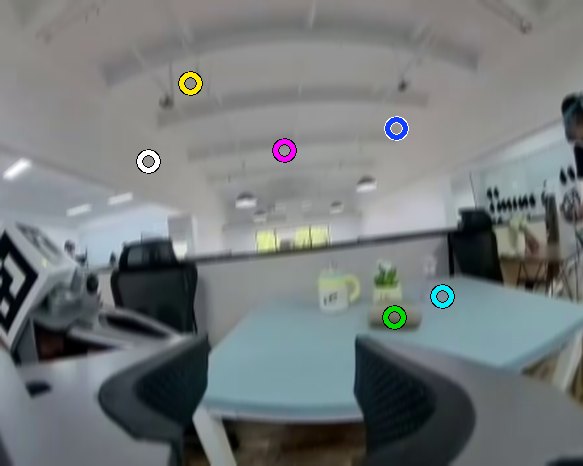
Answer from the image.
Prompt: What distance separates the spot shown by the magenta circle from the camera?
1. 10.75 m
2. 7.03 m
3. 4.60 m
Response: 3

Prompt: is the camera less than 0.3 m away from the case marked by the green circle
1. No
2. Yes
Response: 1

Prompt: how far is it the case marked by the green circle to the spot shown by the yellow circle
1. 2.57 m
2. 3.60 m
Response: 2

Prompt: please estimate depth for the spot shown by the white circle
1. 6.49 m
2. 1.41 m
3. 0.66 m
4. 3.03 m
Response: 4

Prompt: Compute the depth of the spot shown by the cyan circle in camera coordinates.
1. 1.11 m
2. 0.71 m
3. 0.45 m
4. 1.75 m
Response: 2

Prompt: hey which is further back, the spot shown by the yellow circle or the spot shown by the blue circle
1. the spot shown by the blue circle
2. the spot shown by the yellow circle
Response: 1

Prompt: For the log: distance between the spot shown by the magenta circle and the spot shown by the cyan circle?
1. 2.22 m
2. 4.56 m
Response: 2

